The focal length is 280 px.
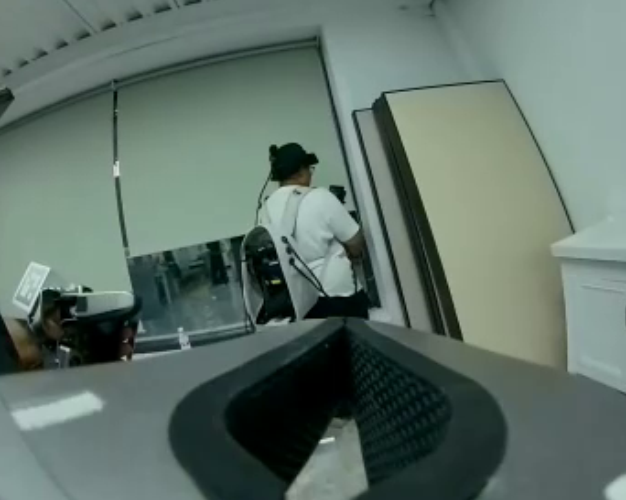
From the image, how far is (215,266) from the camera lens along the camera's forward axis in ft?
6.740

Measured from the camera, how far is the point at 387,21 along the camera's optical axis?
5.517 feet

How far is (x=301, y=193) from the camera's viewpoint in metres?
1.372

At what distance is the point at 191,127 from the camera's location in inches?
76.52

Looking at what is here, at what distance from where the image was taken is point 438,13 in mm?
1632

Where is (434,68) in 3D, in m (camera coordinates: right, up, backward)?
(0.936, 1.384, -1.709)

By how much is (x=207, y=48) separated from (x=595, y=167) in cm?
277.2

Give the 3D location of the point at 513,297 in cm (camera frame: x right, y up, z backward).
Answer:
(100.5, -29.0, -123.0)

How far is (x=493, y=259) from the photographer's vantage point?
1257mm

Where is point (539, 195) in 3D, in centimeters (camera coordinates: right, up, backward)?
(129.9, 25.9, -127.1)

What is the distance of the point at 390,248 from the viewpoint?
1.686 meters

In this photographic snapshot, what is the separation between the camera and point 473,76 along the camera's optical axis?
159.2 centimetres

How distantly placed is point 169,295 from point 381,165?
71.36 inches

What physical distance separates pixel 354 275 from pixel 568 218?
52.20 inches

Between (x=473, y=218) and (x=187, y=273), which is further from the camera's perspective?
(x=187, y=273)

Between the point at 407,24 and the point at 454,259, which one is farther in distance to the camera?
the point at 407,24

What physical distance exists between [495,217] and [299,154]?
3.678 ft

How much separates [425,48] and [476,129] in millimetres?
976

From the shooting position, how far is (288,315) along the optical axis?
128.2cm

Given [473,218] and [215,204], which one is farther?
[215,204]

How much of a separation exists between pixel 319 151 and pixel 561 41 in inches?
68.59
